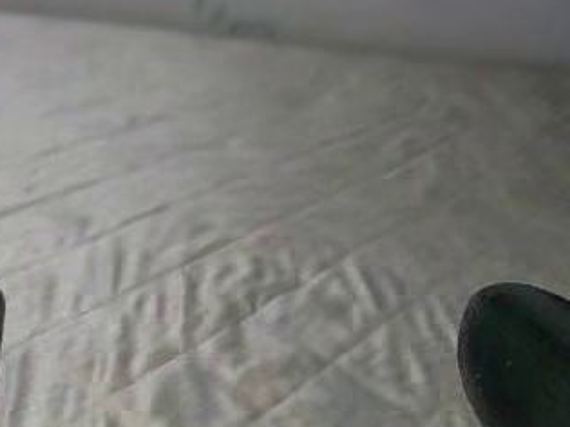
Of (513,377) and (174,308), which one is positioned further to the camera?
(174,308)

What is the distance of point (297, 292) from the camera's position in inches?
30.32

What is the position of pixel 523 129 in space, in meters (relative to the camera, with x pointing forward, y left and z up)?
(1.303, -0.394, 0.137)

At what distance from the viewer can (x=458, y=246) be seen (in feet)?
3.023

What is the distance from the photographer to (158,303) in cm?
70.8

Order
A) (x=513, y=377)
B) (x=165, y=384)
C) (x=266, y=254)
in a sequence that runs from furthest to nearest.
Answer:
(x=266, y=254) → (x=165, y=384) → (x=513, y=377)

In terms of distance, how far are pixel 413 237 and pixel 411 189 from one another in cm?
12.9

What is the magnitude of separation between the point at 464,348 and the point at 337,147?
1.002 metres

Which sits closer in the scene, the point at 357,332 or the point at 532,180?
the point at 357,332

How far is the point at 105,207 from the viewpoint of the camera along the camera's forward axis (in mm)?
840

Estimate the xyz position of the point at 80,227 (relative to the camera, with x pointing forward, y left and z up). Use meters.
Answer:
(0.793, 0.226, -0.015)

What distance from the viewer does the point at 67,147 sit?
3.099 feet

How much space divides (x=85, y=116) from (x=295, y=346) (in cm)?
52.2

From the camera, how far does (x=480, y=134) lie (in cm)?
124.6

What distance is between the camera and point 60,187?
856 millimetres

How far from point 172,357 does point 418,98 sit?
838 millimetres

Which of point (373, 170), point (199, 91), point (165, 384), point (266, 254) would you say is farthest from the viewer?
point (199, 91)

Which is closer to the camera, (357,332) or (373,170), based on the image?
(357,332)

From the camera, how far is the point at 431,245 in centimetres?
90.8

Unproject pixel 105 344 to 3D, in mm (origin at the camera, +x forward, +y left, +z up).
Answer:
(641, 160, -118)

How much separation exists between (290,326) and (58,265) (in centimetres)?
24.2

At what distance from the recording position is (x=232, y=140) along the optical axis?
3.475 ft

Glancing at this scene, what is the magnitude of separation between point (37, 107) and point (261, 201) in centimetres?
36.9
